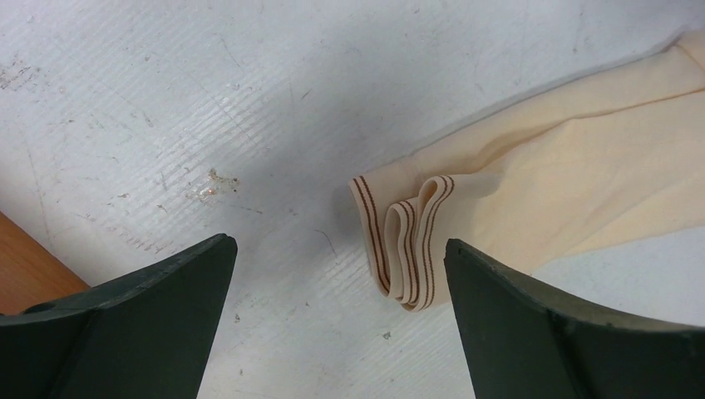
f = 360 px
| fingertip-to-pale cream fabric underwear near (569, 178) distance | 14.1cm |
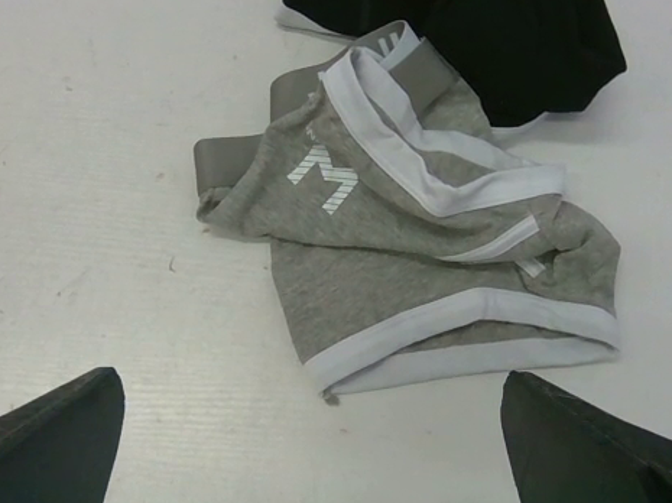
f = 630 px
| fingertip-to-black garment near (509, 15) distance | 28.2cm |
